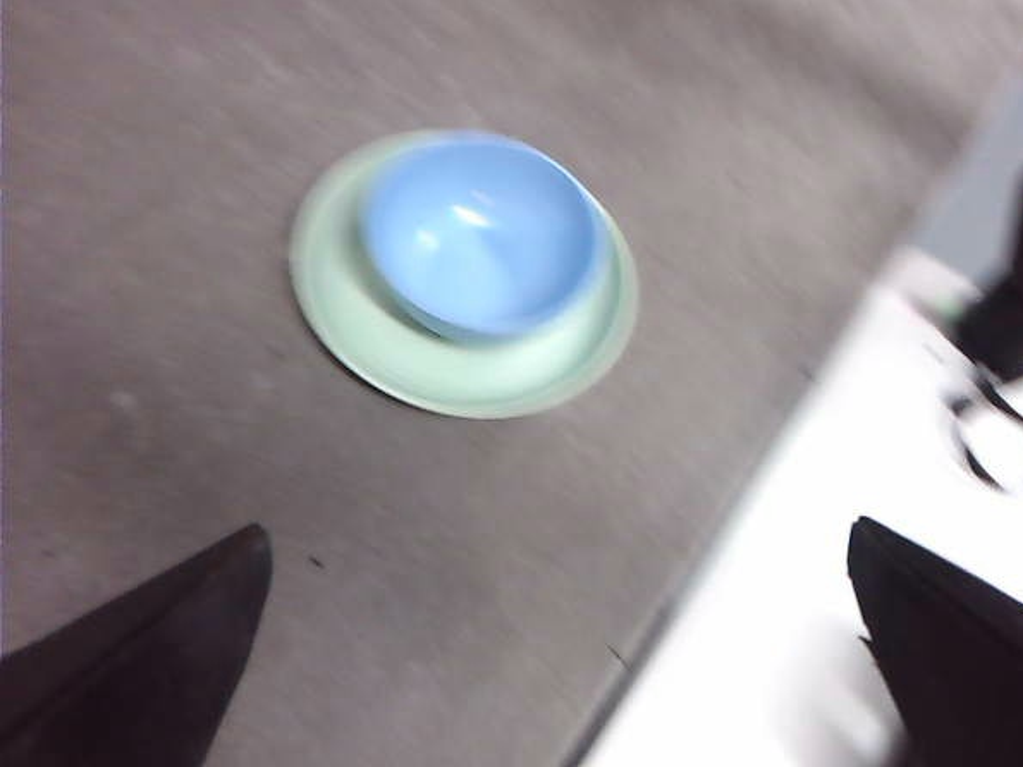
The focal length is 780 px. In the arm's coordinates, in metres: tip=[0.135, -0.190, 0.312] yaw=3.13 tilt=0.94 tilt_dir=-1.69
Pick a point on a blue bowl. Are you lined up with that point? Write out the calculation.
Blue bowl: at (483, 234)
Where the gripper would land if lowered straight down: (474, 758)
Offset right in the image ≈ -0.013 m
Offset up in the image ≈ 0.298 m
Image right, in the arm's axes = (cos(yaw), sin(yaw)) = (cos(3.13), sin(3.13)) = (-1.000, 0.012)
Image up, in the arm's axes = (-sin(yaw), cos(yaw)) = (-0.012, -1.000)
Move = offset right * image right + offset up * image up = -0.013 * (-1.000, 0.012) + 0.298 * (-0.012, -1.000) = (0.009, -0.298) m
Goal = tip + move = (0.135, -0.190) + (0.009, -0.298) = (0.144, -0.488) m
Distance to move = sqrt(0.009^2 + (-0.298)^2) = 0.298 m
Lined up (within 0.02 m)? 0.298 >= 0.02, so no
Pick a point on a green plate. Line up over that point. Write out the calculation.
Green plate: at (513, 379)
Where the gripper would land if lowered straight down: (474, 758)
Offset right in the image ≈ 0.010 m
Offset up in the image ≈ 0.196 m
Image right, in the arm's axes = (cos(yaw), sin(yaw)) = (cos(3.13), sin(3.13)) = (-1.000, 0.012)
Image up, in the arm's axes = (-sin(yaw), cos(yaw)) = (-0.012, -1.000)
Move = offset right * image right + offset up * image up = 0.010 * (-1.000, 0.012) + 0.196 * (-0.012, -1.000) = (-0.012, -0.196) m
Goal = tip + move = (0.135, -0.190) + (-0.012, -0.196) = (0.123, -0.386) m
Distance to move = sqrt((-0.012)^2 + (-0.196)^2) = 0.196 m
Lined up before the move (within 0.02 m)? 0.196 >= 0.02, so no
